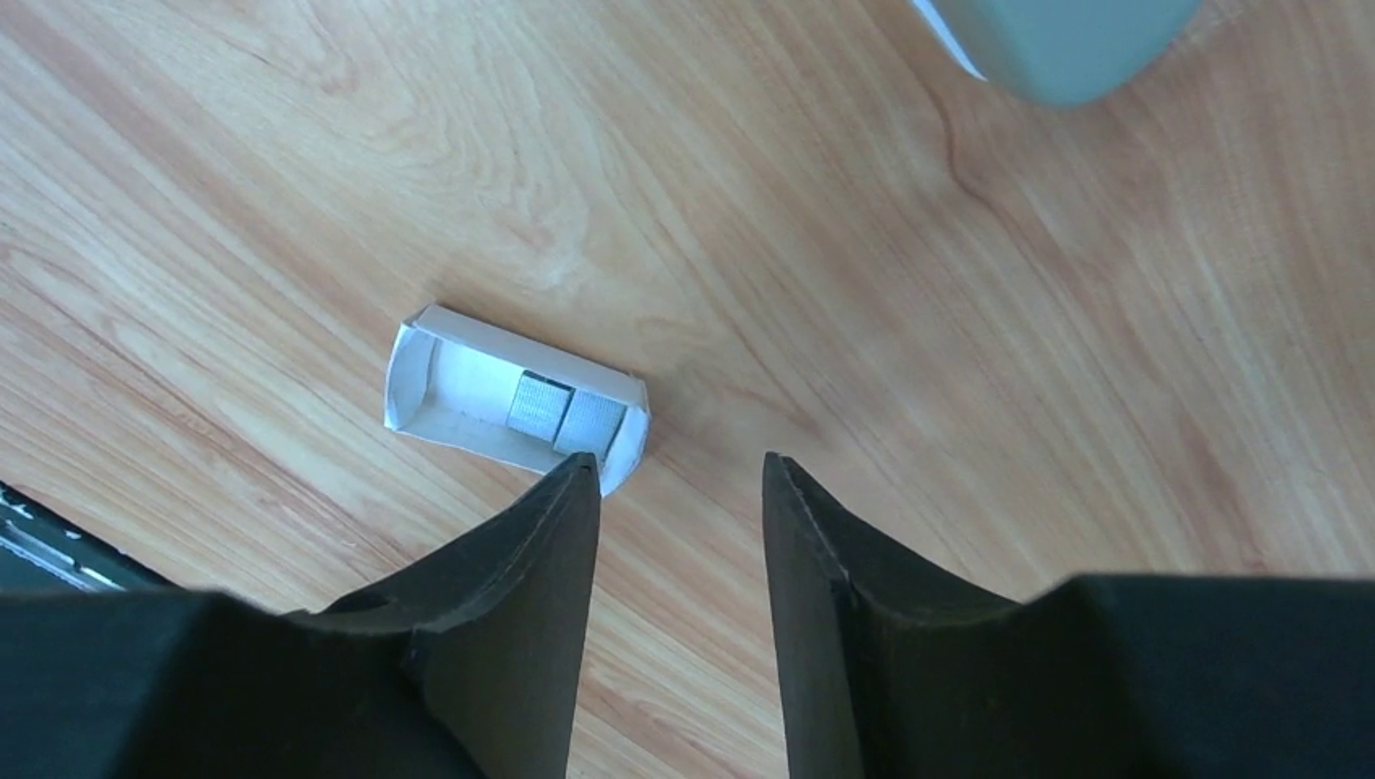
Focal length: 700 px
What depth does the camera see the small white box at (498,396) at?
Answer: 6.7 inches.
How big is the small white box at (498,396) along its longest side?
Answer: 2.4 inches.
